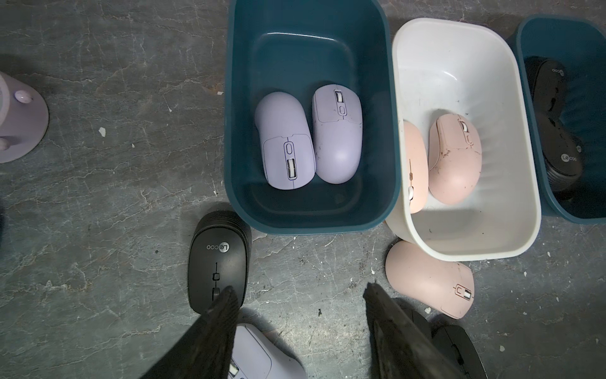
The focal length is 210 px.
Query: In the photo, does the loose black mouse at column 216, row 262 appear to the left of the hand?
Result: yes
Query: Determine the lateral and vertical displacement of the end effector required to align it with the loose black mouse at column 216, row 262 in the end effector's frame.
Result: left by 8.4cm; down by 7.1cm
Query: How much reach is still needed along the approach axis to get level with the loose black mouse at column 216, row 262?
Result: 8.8cm
